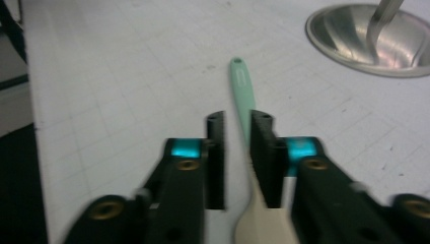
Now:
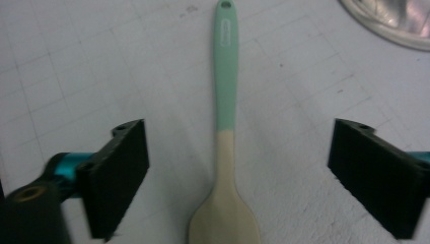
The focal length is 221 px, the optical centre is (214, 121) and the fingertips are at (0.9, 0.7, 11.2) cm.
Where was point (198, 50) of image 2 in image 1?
[220, 92]
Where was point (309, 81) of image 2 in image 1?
[316, 106]
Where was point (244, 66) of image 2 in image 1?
[260, 100]
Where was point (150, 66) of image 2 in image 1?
[182, 107]
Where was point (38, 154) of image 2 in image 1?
[83, 183]
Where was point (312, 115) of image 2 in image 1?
[327, 130]
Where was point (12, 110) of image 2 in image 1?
[63, 150]
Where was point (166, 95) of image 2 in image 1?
[198, 126]
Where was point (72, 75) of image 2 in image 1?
[116, 119]
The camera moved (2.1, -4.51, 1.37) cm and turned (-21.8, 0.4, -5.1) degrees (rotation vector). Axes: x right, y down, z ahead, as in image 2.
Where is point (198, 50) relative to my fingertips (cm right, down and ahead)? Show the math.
Same point in image 1: (220, 92)
Lens distortion: small
Corrected for the turn = (220, 92) rotated by (21.8, -0.4, 5.1) degrees = (226, -2)
Disparity in y = -2 - 50 = -52 px
Pixels from centre = -2 - 121 = -123 px
Depth = (focal length × move down - pixels from centre × move ahead) / disparity = (221 × (-4.51) - (-123) × 1.37) / (-52) = (-996.71 - (-168.51)) / (-52) = -828.2 / (-52) = 15.9 cm
Right of the camera = (x - centre x) × depth / focal length = (198 - 214) × 15.9 / 221 = -1.2 cm
Down from the camera = (y - centre y) × depth / focal length = (50 - 121) × 15.9 / 221 = -5.1 cm
From the fingertips = (right, down, depth) - fingertips = (-1.2, -5.1, 15.9) - (0.9, 0.7, 11.2) = (-2.1, -5.8, 4.7) cm
Between the fingers? no
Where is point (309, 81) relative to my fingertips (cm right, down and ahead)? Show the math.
Same point in image 1: (316, 106)
Lens distortion: small
Corrected for the turn = (316, 106) rotated by (21.8, -0.4, 5.1) degrees = (329, 26)
Disparity in y = 26 - 81 = -55 px
Pixels from centre = 26 - 121 = -95 px
Depth = (focal length × move down - pixels from centre × move ahead) / disparity = (221 × (-4.51) - (-95) × 1.37) / (-55) = (-996.71 - (-130.15)) / (-55) = -866.56 / (-55) = 15.8 cm
Right of the camera = (x - centre x) × depth / focal length = (309 - 214) × 15.8 / 221 = 6.8 cm
Down from the camera = (y - centre y) × depth / focal length = (81 - 121) × 15.8 / 221 = -2.9 cm
From the fingertips = (right, down, depth) - fingertips = (6.8, -2.9, 15.8) - (0.9, 0.7, 11.2) = (5.9, -3.6, 4.6) cm
Between the fingers? no
